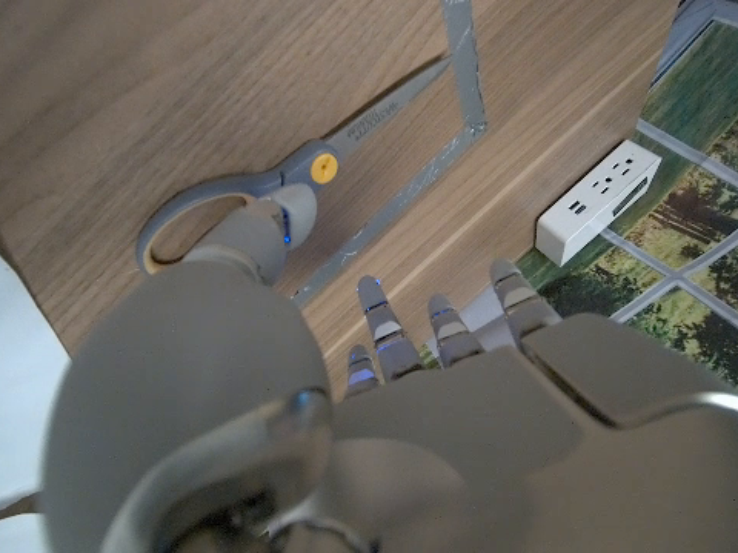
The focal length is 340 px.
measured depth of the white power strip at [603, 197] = 405 mm
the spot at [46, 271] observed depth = 157 mm
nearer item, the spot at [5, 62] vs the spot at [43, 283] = the spot at [5, 62]
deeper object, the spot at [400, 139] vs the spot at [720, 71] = the spot at [720, 71]
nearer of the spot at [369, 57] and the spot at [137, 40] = the spot at [137, 40]
